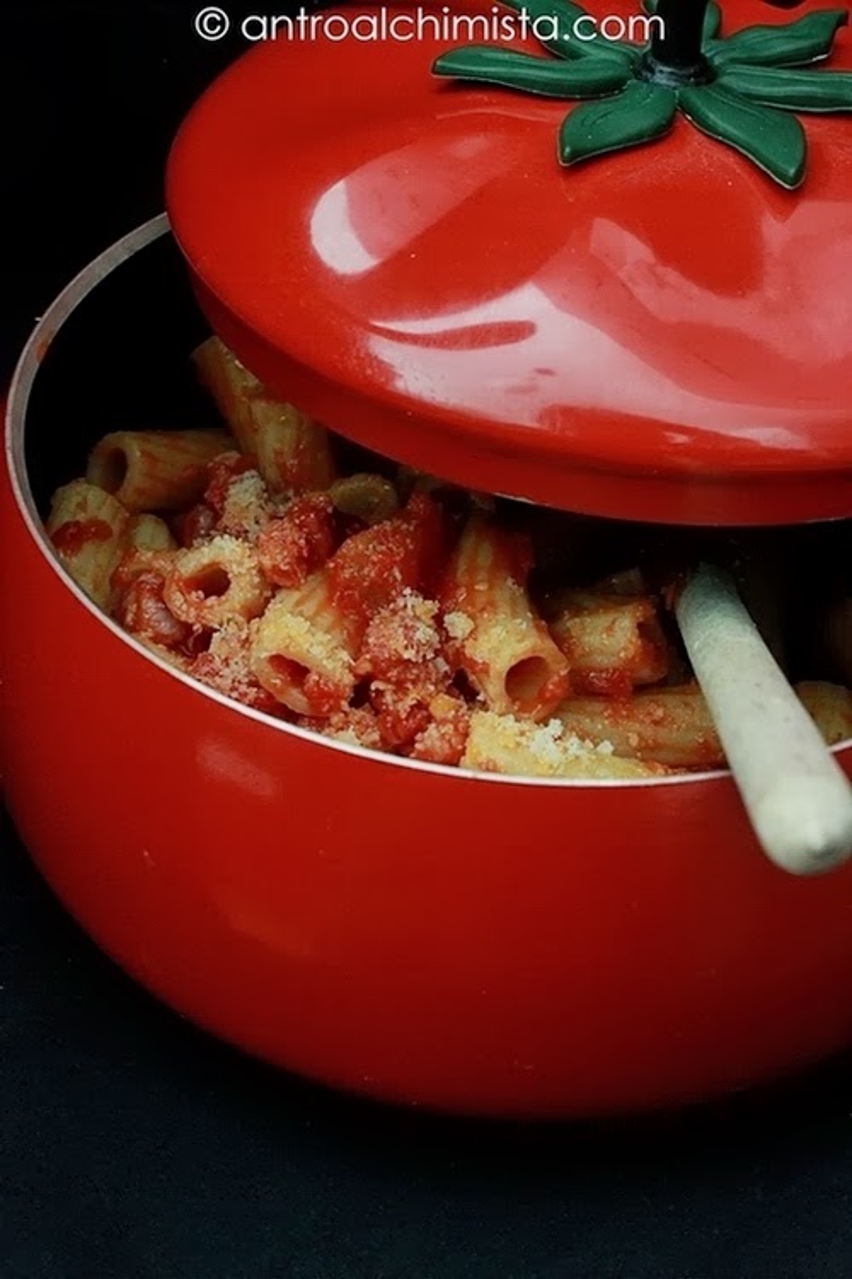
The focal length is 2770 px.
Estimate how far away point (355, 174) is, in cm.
53.9
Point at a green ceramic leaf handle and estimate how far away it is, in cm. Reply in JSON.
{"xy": [532, 72], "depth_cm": 54.7}
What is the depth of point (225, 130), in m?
0.568
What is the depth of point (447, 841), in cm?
53.6
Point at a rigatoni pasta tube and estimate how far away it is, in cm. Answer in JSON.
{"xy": [500, 626], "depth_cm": 56.8}
